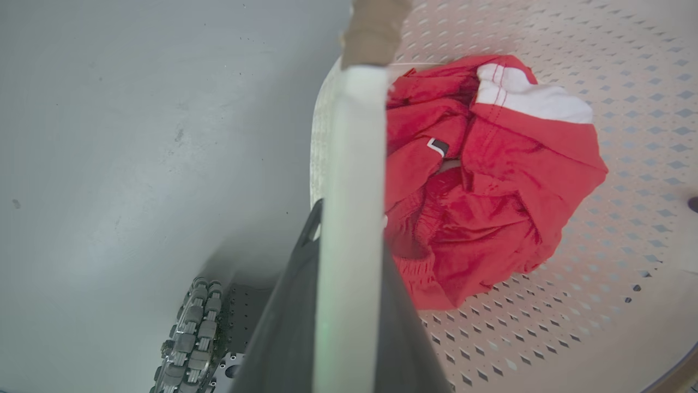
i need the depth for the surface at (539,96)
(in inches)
about 7.4 inches
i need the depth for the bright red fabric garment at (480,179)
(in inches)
about 7.7 inches
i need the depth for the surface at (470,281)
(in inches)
about 8.3 inches
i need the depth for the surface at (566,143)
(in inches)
about 7.6 inches
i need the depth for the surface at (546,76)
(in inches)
about 8.9 inches
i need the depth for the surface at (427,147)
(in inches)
about 8.0 inches
